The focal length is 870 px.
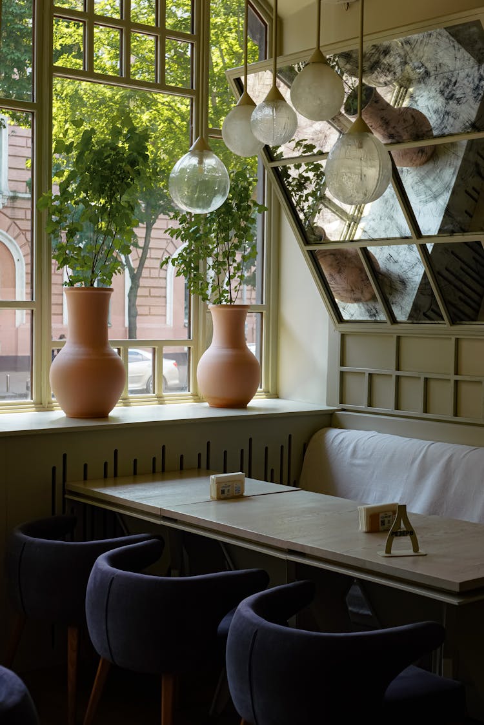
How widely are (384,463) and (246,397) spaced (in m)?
0.83

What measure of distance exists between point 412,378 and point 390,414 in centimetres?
23

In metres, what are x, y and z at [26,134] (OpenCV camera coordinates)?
(-1.07, -1.13, 4.32)

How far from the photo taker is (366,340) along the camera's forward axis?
15.3 feet

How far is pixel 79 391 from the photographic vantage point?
3965 millimetres

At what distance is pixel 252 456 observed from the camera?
442 centimetres

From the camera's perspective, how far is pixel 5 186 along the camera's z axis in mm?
4285

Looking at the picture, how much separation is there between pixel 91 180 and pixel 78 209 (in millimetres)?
509

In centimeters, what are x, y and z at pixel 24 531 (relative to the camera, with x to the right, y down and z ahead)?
(-85, 66, 340)

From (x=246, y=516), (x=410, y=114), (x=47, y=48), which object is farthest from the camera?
(x=47, y=48)

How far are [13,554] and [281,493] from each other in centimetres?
106

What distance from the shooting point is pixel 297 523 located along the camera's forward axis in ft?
9.65

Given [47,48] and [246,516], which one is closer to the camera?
[246,516]

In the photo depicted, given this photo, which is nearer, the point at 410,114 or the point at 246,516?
the point at 246,516

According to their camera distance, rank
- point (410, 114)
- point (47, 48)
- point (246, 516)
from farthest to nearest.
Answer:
point (47, 48) → point (410, 114) → point (246, 516)

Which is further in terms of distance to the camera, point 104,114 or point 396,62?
point 104,114

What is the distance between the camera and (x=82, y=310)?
157 inches

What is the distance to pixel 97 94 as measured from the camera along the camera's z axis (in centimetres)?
452

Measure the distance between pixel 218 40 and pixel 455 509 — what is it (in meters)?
2.90

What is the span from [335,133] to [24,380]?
1.93m

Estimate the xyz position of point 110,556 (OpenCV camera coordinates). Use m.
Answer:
(-0.43, 0.64, 2.88)

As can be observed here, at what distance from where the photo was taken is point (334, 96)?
8.72 ft

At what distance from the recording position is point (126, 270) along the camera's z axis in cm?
467
